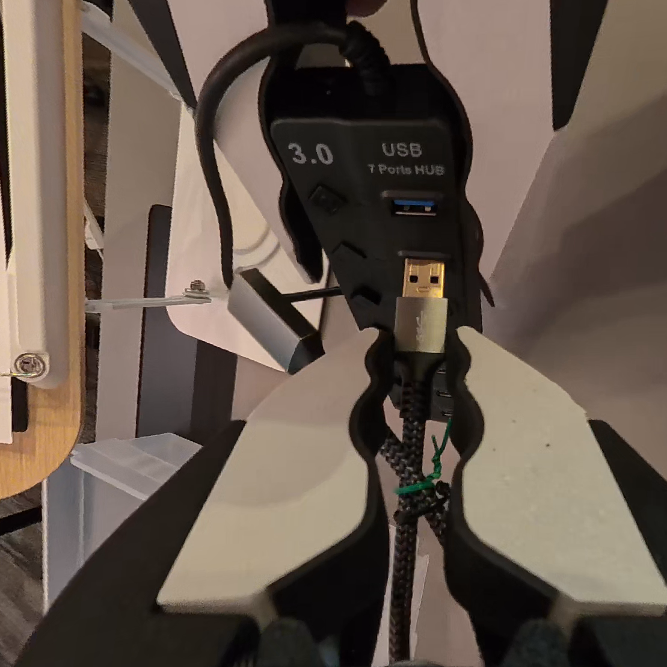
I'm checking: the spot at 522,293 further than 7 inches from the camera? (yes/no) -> yes
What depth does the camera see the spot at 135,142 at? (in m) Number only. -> 0.480
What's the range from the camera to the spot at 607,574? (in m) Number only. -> 0.057
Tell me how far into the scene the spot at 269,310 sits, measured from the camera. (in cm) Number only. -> 14.1
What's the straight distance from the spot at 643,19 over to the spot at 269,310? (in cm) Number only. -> 25.4
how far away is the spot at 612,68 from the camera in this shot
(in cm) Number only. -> 24.8
